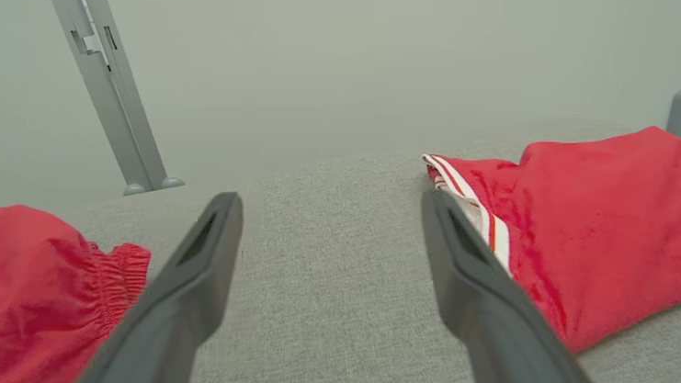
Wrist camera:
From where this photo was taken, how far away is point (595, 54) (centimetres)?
76.6
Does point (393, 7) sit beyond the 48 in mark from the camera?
No
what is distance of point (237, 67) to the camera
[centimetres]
69.6
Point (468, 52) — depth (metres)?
0.735
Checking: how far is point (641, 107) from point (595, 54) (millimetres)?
150
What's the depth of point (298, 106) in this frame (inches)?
29.1
